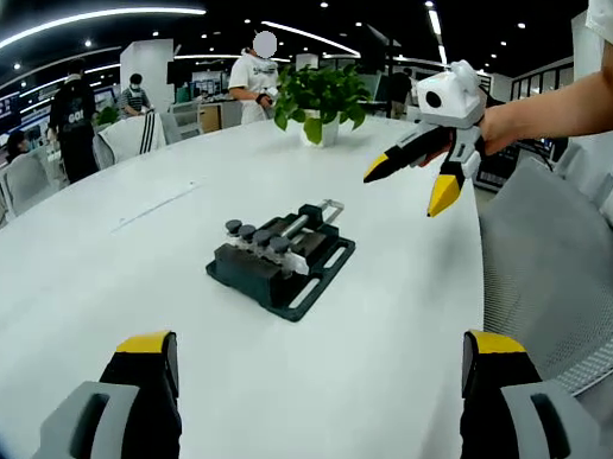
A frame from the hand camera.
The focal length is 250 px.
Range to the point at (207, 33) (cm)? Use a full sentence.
From where the picture was taken, the point at (207, 33) is about 447.8 centimeters away.
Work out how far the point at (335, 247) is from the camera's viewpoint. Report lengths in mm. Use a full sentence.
The range from the camera to the point at (335, 247) is 332 millimeters.
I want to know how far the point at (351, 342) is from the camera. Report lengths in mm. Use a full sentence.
In this image, the depth of the point at (351, 342) is roughly 216 millimeters.
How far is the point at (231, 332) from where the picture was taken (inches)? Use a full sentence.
The point at (231, 332) lies at roughly 8.8 inches from the camera.
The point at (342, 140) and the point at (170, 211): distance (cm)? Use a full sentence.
Going straight from the point at (342, 140) to the point at (170, 211) covers 70.4 centimeters.
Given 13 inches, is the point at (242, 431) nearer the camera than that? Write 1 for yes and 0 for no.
1
